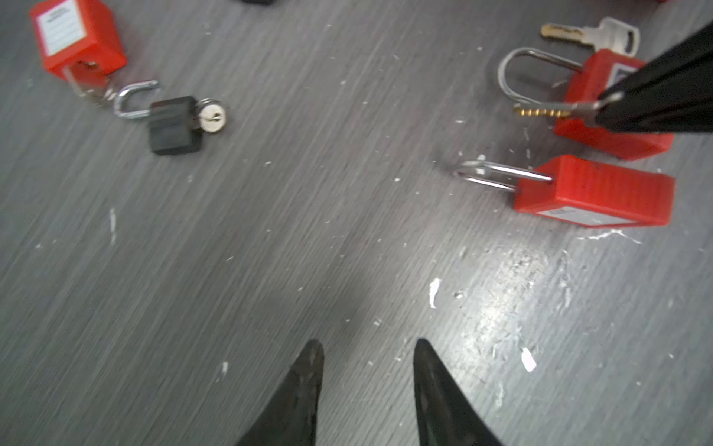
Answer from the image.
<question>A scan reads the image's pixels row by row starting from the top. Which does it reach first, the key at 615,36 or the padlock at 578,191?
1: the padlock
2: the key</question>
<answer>2</answer>
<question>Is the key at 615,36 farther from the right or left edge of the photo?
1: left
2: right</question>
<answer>1</answer>
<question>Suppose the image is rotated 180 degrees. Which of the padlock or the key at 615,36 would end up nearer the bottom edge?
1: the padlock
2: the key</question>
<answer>2</answer>
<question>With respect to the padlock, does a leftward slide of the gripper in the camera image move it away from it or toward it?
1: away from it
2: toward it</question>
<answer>1</answer>
